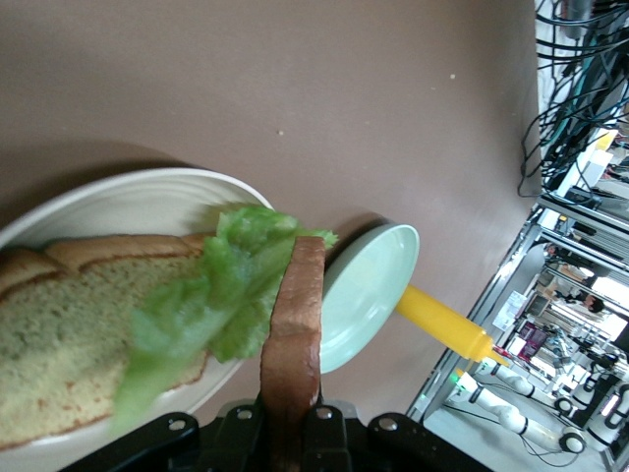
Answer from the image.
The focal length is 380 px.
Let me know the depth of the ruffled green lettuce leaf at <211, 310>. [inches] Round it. Depth: 9 inches.
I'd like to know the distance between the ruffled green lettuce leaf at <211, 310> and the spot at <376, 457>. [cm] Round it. It comes to 14 centimeters.
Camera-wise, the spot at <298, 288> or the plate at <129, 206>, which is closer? It's the spot at <298, 288>.
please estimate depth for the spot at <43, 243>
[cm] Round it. Estimated at 16 centimeters.
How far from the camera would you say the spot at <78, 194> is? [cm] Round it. Around 15 centimeters.
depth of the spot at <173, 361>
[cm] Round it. Looks like 22 centimeters.
